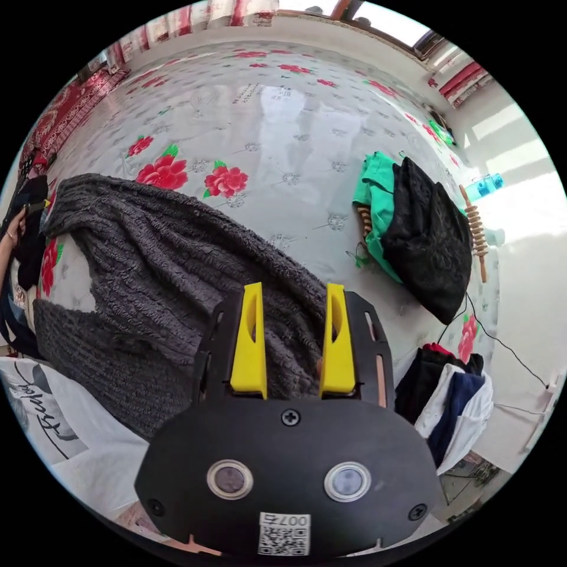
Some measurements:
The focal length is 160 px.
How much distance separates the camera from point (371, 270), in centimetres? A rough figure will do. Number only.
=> 31
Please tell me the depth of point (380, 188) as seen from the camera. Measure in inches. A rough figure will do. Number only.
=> 10
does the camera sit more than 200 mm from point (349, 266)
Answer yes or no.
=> Yes
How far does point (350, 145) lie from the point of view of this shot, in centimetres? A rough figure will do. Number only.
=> 32
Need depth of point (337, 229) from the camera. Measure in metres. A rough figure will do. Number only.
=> 0.31
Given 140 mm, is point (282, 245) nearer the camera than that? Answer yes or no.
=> No
